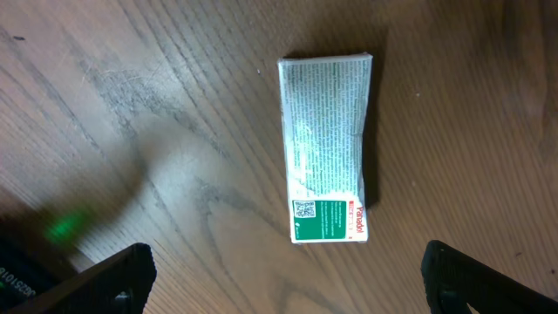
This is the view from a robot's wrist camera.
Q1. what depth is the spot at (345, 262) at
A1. 0.236 m

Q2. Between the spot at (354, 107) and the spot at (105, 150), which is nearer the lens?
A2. the spot at (354, 107)

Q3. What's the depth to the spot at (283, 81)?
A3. 0.151 m

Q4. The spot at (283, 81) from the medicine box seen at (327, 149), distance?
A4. 0.045 m

